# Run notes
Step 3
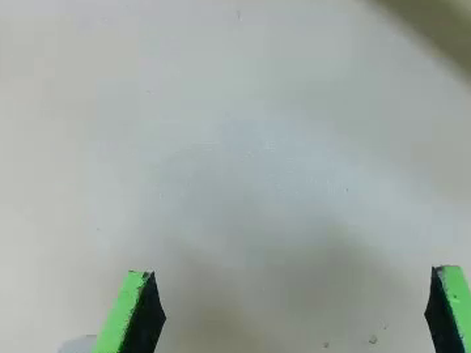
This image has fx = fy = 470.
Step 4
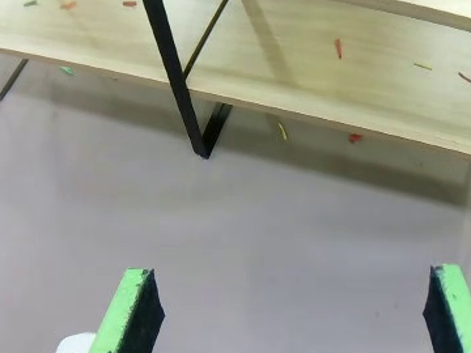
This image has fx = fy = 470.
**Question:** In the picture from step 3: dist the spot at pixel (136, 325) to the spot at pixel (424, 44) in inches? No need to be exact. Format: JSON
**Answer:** {"estimate_in": 9}

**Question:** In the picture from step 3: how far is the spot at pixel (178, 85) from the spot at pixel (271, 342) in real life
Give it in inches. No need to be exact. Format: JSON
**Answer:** {"estimate_in": 6}

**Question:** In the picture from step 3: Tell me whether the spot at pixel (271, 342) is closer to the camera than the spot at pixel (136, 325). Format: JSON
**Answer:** {"estimate": false}

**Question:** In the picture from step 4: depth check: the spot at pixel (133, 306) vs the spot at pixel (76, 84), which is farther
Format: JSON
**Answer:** {"estimate": "spot at pixel (76, 84)"}

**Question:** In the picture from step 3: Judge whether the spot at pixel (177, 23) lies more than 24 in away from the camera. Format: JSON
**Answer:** {"estimate": false}

